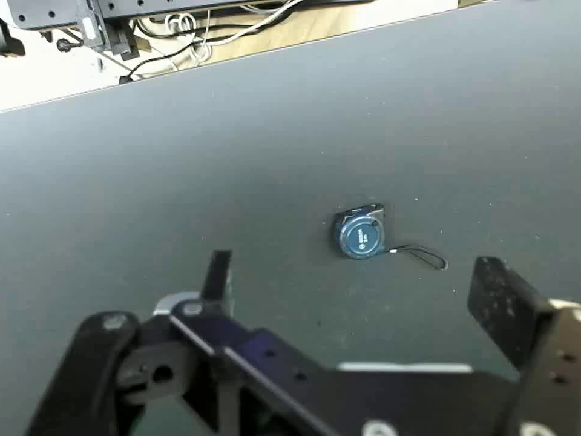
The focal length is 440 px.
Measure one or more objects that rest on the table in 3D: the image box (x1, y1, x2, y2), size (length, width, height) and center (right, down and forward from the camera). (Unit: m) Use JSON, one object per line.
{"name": "blue tape measure", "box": [334, 203, 448, 270], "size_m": [0.138, 0.064, 0.035], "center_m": [0.122, 0.017, 0.563]}

